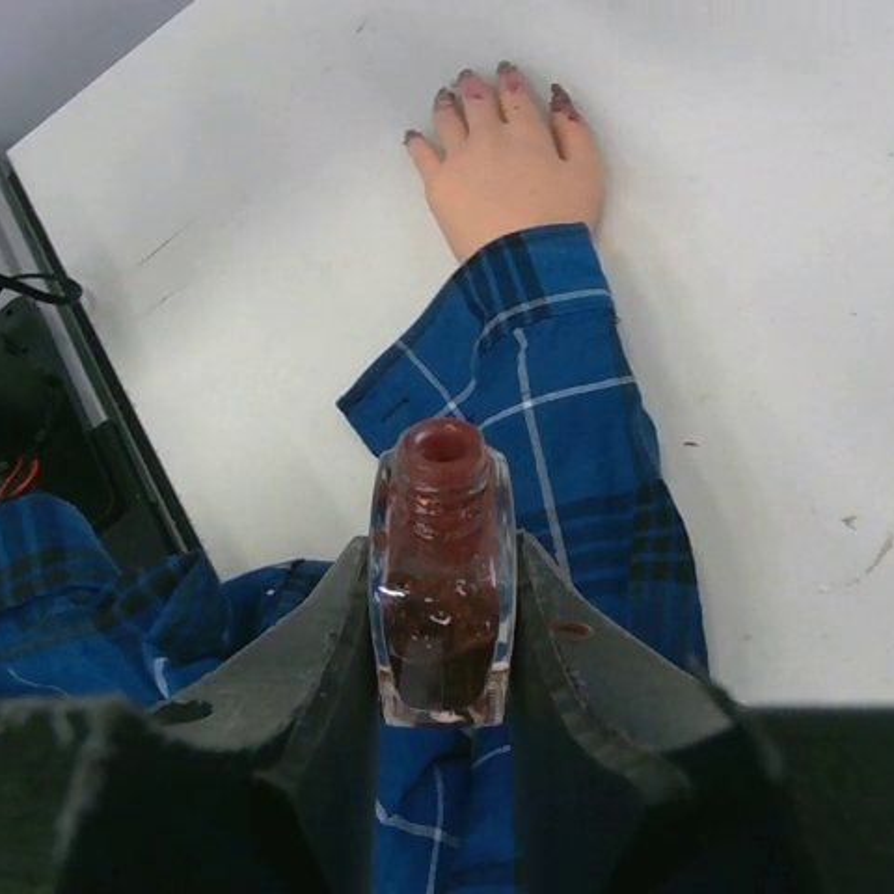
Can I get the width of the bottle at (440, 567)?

20 mm

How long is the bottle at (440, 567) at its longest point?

46 mm

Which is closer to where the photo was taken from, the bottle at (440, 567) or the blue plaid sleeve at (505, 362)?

The bottle

